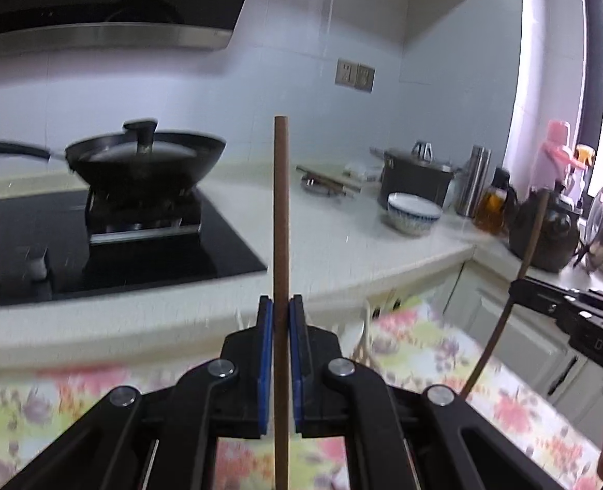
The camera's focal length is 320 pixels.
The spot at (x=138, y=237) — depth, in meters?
about 0.497 meters
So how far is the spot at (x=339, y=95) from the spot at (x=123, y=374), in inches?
about 40.5 inches
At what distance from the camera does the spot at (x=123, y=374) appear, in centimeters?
about 36.0 centimeters
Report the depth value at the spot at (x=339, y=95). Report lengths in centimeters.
about 102.1 centimeters
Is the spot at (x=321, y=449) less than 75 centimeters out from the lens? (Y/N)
Y
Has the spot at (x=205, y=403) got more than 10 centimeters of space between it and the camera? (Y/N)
N
